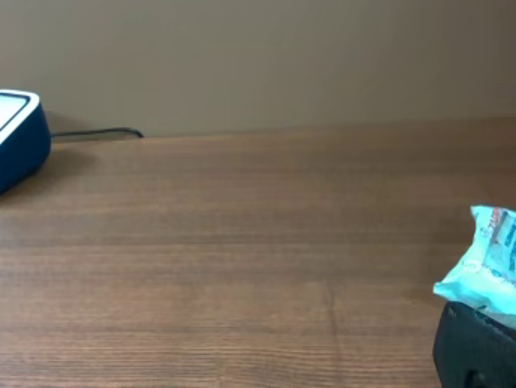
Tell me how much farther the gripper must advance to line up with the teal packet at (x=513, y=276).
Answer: About 18.4 centimetres.
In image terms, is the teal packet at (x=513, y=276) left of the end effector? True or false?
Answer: false
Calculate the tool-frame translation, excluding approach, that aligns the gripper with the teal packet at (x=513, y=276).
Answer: Right: 20.5 centimetres, down: 14.0 centimetres.
